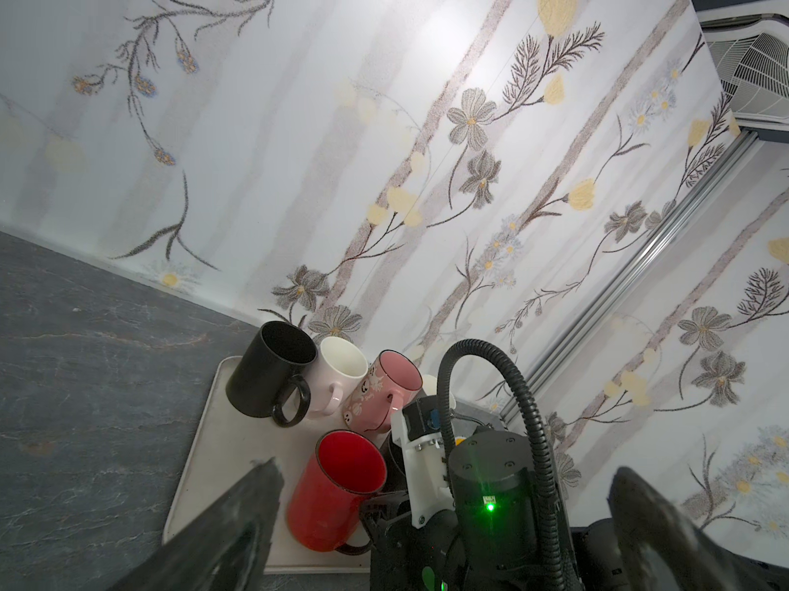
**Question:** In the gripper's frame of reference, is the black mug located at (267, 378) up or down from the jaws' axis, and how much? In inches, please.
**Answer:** 7.8 in down

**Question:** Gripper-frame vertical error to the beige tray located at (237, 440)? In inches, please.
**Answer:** 9.8 in down

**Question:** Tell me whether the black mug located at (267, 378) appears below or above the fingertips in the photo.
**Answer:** Above

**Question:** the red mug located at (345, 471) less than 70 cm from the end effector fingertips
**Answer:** Yes

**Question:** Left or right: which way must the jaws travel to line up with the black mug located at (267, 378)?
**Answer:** Left

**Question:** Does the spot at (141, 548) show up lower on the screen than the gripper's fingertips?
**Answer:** Yes

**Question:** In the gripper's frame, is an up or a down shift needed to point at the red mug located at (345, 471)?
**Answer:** Down

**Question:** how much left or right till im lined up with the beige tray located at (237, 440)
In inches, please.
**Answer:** 9.9 in left

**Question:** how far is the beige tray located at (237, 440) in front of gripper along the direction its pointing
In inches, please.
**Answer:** About 9.0 in

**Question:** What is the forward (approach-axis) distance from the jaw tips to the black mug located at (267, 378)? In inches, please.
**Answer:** About 10.9 in

